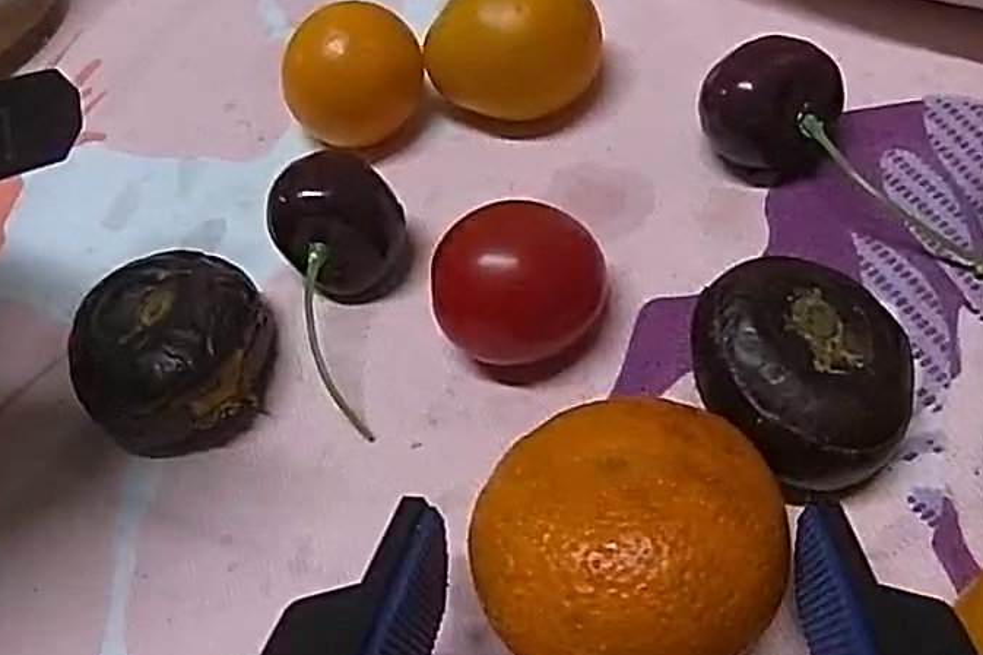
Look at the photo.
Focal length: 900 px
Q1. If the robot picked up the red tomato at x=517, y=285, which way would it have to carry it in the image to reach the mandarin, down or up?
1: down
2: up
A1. 1

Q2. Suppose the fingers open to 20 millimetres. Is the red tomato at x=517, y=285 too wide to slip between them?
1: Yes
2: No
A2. 1

